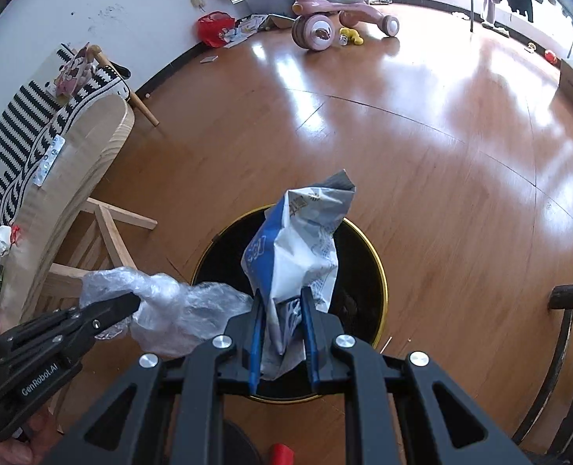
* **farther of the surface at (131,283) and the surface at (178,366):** surface at (131,283)
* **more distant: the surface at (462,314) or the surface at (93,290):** surface at (462,314)
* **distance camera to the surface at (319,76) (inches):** 35.9
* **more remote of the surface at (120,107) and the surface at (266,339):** surface at (120,107)
